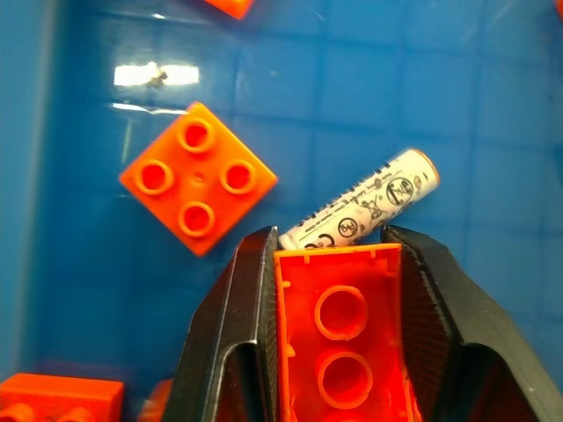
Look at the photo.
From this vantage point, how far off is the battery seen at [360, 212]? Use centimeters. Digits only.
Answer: 10.3
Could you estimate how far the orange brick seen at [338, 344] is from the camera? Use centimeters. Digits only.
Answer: 8.3
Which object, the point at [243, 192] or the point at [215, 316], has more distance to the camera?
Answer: point at [243, 192]
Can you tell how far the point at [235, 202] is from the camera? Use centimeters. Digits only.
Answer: 10.0
